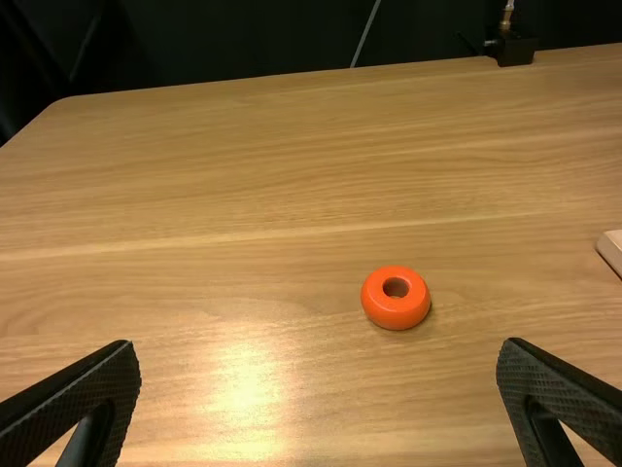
Between the point at [510, 121] and the point at [607, 195], the object deeper in the scene is the point at [510, 121].
Between the point at [157, 42] and the point at [155, 175], the one that lies farther from the camera is the point at [157, 42].
The distance between the lens and the point at [209, 409] is 212mm.
distance from the point at [607, 195] to the point at [105, 120] is roughly 576mm
In camera coordinates, the point at [105, 120] has a depth of 511mm.
distance from the point at [155, 175] to the point at [157, 42] is roughly 323mm
The estimated depth of the point at [240, 214] from the camera is 337mm.
